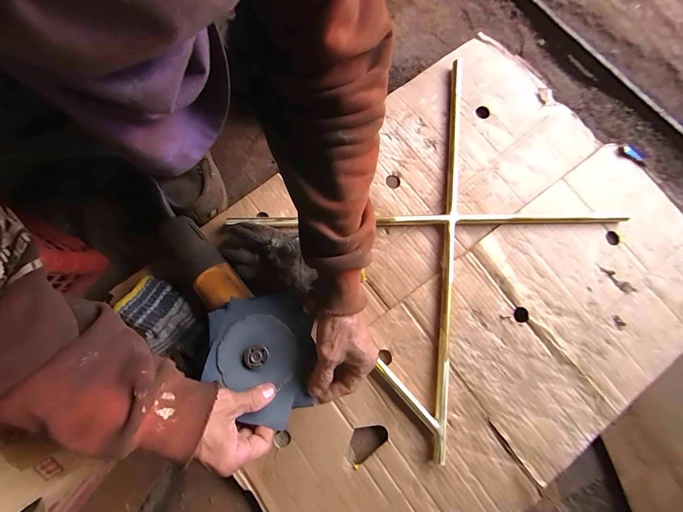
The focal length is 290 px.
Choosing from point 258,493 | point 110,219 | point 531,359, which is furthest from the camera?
point 110,219

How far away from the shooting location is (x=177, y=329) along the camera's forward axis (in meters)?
0.420

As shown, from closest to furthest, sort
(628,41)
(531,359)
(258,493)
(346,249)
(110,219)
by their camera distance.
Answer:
(346,249) < (258,493) < (531,359) < (110,219) < (628,41)

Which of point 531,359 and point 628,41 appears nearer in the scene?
point 531,359

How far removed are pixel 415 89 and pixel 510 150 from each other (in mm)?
208

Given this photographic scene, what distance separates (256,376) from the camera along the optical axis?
36.3 cm

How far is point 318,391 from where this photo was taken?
353mm

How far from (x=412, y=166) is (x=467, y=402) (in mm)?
394

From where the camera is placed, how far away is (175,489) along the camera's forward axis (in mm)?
428

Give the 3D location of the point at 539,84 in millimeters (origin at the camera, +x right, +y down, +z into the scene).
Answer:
(370, -321, 547)

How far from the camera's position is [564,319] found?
474 millimetres

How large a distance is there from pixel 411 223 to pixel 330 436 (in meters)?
0.353

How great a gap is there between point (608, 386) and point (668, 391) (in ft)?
0.304

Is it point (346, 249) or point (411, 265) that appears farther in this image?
point (411, 265)

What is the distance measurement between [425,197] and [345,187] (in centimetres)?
25.1

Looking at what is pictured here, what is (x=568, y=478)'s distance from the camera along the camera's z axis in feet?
1.468

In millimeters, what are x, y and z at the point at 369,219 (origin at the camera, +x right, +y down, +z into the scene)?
(32, -42, 338)

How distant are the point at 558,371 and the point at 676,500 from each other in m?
0.231

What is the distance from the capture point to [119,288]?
0.459 metres

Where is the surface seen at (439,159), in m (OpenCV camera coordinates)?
(0.173, -0.170, 0.516)

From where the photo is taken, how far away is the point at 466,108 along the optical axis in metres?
0.535

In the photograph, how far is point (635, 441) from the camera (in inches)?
17.34
